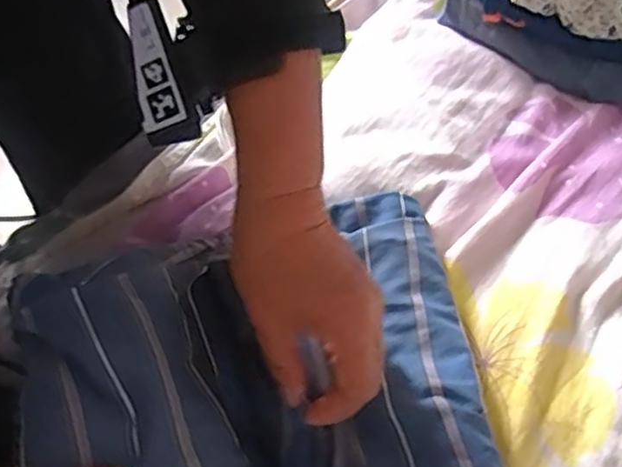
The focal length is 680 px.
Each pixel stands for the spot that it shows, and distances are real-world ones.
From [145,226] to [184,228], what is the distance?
32mm

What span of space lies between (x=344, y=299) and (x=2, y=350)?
298 millimetres

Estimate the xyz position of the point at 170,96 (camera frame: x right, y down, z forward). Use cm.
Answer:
(-7.1, -6.8, 35.4)

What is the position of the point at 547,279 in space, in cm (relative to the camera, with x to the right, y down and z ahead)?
(16.7, 3.3, 47.4)

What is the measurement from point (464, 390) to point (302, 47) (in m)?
0.212

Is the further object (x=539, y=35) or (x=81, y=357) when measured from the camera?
(x=539, y=35)

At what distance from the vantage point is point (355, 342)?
348 millimetres

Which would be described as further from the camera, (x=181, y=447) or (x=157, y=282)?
(x=157, y=282)

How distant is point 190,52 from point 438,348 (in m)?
0.225

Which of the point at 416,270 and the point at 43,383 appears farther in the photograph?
the point at 416,270

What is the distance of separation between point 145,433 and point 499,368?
0.731 feet

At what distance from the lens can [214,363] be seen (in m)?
0.420

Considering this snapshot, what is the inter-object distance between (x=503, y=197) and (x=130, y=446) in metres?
0.313

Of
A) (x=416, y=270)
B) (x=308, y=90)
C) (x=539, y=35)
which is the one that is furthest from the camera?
(x=539, y=35)

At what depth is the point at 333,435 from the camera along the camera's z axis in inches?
14.89

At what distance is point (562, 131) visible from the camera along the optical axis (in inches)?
22.44

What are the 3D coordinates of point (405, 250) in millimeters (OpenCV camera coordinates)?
(63, 13, 453)

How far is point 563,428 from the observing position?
0.413 meters

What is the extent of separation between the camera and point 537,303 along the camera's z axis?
0.456 metres

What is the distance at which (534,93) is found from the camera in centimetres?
58.9

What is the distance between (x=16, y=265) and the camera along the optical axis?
0.562m

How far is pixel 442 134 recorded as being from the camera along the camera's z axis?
0.551 metres

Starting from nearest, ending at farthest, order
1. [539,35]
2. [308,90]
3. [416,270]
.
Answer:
[308,90], [416,270], [539,35]
